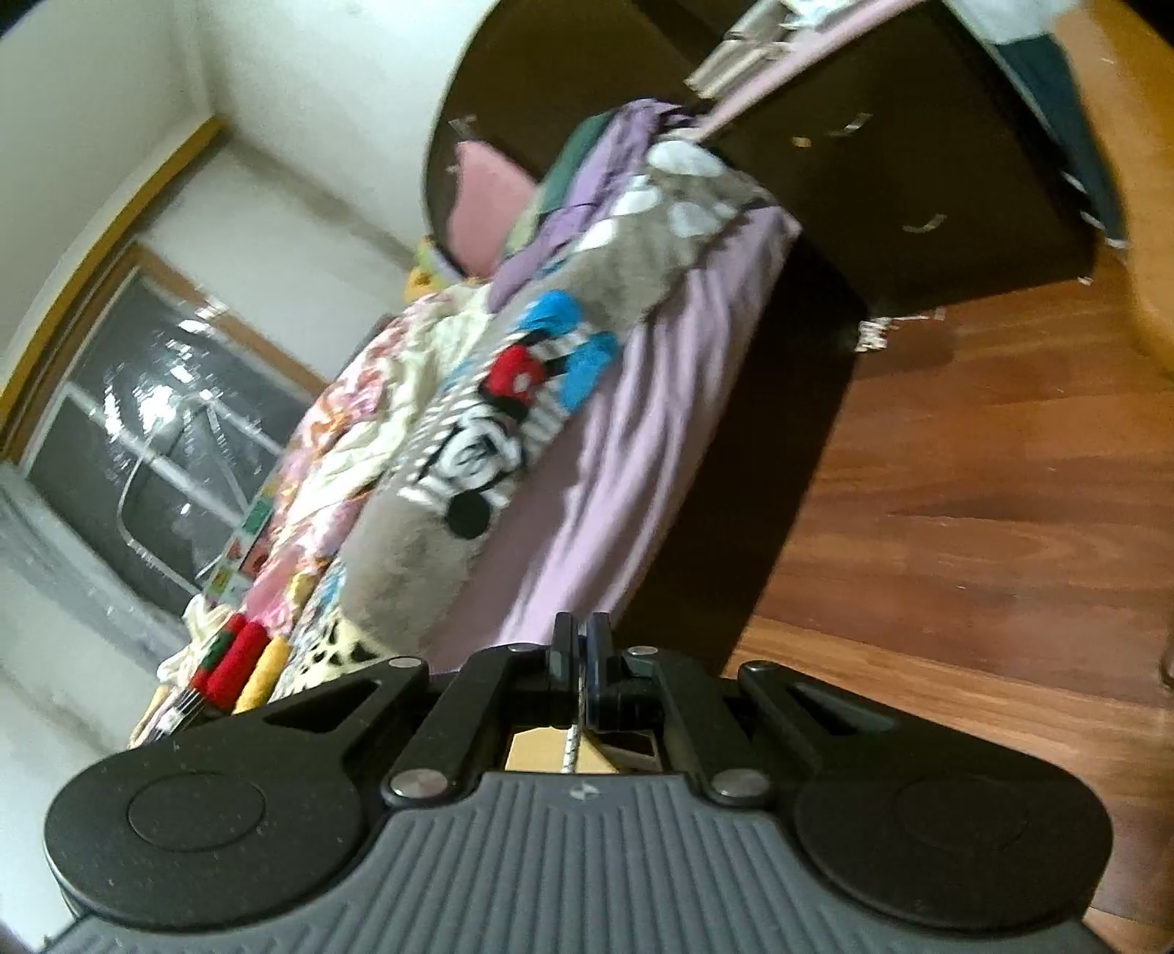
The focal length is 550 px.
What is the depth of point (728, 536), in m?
0.774
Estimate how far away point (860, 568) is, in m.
0.662
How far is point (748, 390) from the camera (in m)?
0.805
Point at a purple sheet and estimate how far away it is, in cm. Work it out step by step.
Location: (577, 541)
Endpoints: (573, 418), (688, 488)
Apparent size = sqrt((688 - 573)**2 + (488 - 418)**2) = 135 px
Actual size ~ 17.9 cm
Depth = focal length * actual size / apparent size = 550 * 17.9 / 135 = 72.9 cm
